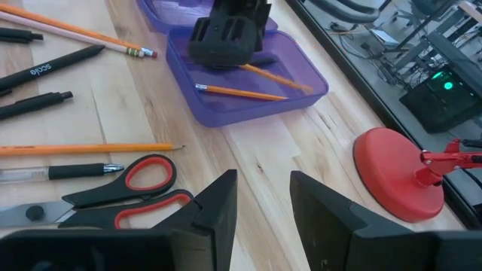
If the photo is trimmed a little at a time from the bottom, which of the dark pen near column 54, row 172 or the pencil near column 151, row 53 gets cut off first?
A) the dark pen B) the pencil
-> A
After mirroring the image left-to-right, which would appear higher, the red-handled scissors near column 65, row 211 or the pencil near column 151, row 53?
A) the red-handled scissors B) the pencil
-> B
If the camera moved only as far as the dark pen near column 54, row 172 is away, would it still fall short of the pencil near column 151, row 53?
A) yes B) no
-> A
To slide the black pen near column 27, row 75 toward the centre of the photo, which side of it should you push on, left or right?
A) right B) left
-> B
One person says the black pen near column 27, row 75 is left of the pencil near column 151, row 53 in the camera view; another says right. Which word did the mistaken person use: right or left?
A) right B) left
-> A
